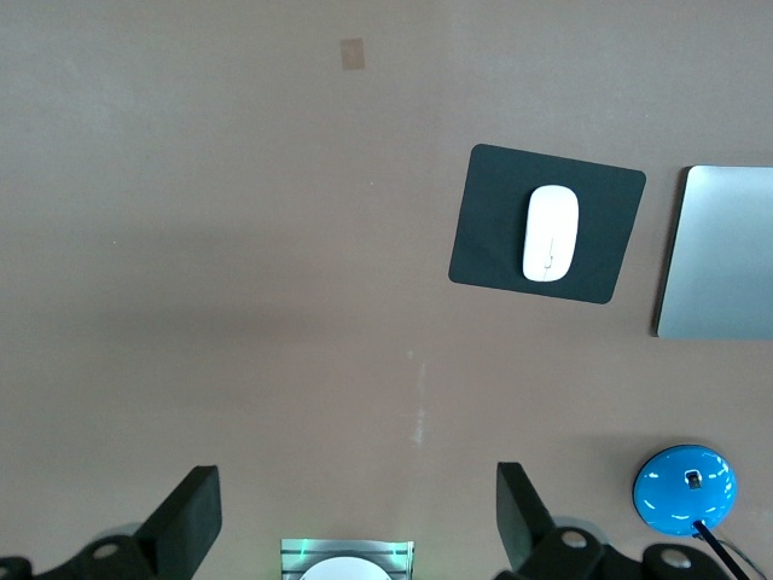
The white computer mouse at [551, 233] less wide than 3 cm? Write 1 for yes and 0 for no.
0
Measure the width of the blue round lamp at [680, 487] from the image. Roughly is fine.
roughly 14 cm
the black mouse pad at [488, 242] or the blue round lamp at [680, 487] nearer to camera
the black mouse pad
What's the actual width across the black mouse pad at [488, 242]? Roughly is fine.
roughly 20 cm
